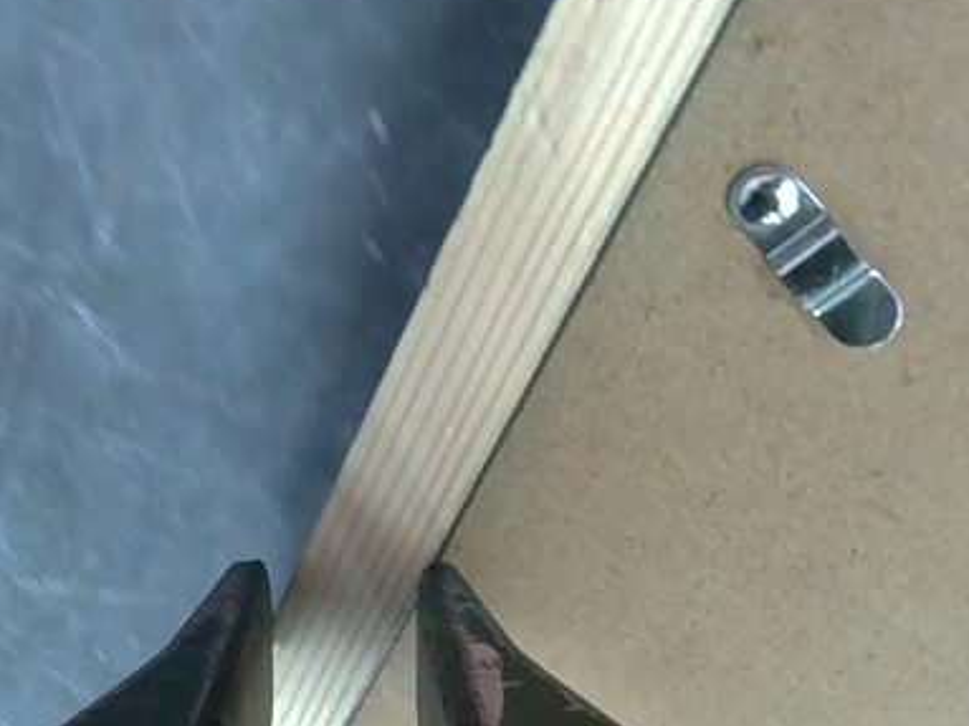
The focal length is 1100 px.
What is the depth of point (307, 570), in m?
0.155
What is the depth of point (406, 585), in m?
0.154
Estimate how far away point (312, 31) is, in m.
0.131
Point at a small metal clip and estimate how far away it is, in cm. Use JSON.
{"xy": [843, 294], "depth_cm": 13.2}
